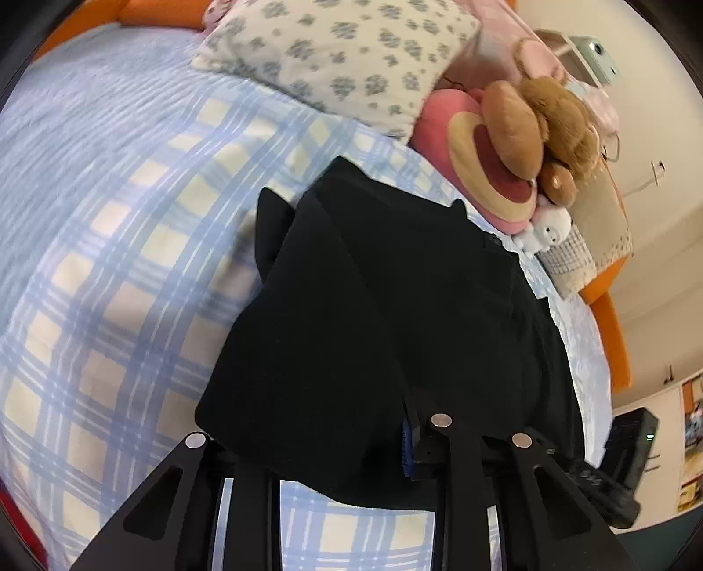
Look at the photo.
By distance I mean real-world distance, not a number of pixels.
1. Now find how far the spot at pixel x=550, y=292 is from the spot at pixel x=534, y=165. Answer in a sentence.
The actual distance between the spot at pixel x=534, y=165 and the spot at pixel x=550, y=292 is close to 0.401 metres.
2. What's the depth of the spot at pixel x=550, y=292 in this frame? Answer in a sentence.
Looking through the camera, the spot at pixel x=550, y=292 is about 0.601 metres away.
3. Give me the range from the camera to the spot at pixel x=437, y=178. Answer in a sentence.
Seen from the camera, the spot at pixel x=437, y=178 lies at a depth of 0.375 metres.
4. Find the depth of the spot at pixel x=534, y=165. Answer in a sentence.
The distance between the camera and the spot at pixel x=534, y=165 comes out to 0.347 metres.
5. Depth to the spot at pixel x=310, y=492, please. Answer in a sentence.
The camera is separated from the spot at pixel x=310, y=492 by 0.124 metres.
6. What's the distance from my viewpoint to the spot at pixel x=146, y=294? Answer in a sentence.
Along the camera's viewing axis, the spot at pixel x=146, y=294 is 0.124 metres out.
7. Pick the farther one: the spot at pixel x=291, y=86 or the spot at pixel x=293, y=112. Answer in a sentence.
Comparing the spot at pixel x=291, y=86 with the spot at pixel x=293, y=112, the object at greater depth is the spot at pixel x=291, y=86.
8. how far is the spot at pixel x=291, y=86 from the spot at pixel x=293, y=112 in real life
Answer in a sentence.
From the spot at pixel x=293, y=112 to the spot at pixel x=291, y=86 it is 0.143 metres.
